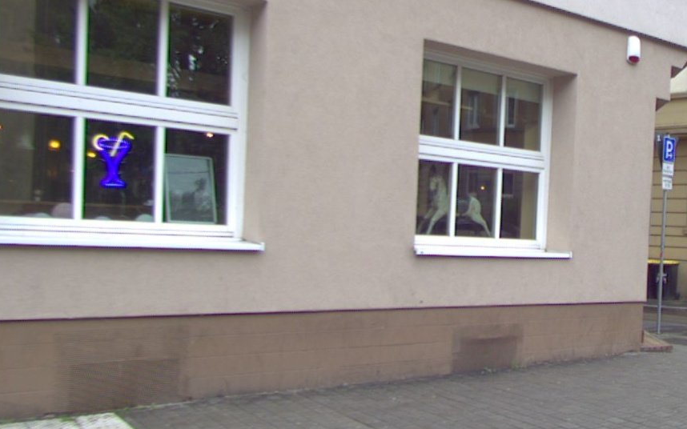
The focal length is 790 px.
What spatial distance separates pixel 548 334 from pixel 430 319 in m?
1.68

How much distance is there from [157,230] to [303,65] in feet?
6.01

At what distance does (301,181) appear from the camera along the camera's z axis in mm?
7095

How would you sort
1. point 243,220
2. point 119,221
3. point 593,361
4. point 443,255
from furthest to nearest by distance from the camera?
point 593,361, point 443,255, point 243,220, point 119,221

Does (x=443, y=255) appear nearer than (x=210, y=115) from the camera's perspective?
No

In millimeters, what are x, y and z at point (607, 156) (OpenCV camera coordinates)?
(3109, -666, 9075)

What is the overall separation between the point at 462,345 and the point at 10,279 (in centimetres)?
424

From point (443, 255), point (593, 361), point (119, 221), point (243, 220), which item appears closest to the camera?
point (119, 221)

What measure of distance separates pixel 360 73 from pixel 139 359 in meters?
3.07

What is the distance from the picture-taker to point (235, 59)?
7216 mm

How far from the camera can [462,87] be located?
338 inches

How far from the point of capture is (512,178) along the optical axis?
31.2ft

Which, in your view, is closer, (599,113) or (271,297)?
(271,297)

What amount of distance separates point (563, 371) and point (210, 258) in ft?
12.4

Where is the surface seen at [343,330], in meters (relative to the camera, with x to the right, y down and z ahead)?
(0.02, 1.02, 7.32)

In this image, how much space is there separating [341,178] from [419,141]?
1248mm

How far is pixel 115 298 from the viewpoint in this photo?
6.35 metres

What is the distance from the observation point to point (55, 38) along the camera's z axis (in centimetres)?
731

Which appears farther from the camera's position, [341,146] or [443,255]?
[443,255]

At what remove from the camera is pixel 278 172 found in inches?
275

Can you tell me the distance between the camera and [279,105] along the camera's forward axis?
6995 millimetres

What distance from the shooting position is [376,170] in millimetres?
7509

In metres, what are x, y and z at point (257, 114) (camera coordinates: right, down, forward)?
(-0.71, -0.83, 7.06)
